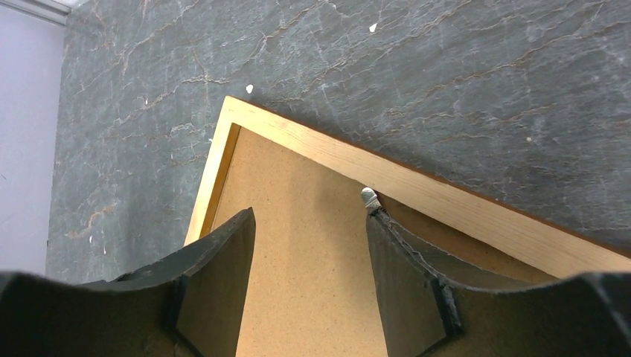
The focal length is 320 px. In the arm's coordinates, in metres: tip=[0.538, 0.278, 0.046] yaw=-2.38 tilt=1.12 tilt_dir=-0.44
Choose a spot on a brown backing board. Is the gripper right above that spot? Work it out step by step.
Brown backing board: pixel (309, 312)
Going straight down, the gripper lands at: (337, 215)
Offset right in the picture ≈ -0.020 m
Offset up in the picture ≈ -0.053 m
Picture right, in the arm's axes = (cos(yaw), sin(yaw)) = (cos(-2.38), sin(-2.38)) = (-0.724, -0.690)
Picture up, in the arm's axes = (-sin(yaw), cos(yaw)) = (0.690, -0.724)
Move = offset right * picture right + offset up * picture up = -0.020 * (-0.724, -0.690) + (-0.053) * (0.690, -0.724) = (-0.022, 0.052) m
Goal = tip + move = (0.538, 0.278) + (-0.022, 0.052) = (0.516, 0.330) m
Length of the move = sqrt((-0.022)^2 + 0.052^2) = 0.056 m
Lined up (within 0.02 m)? 0.056 >= 0.02, so no
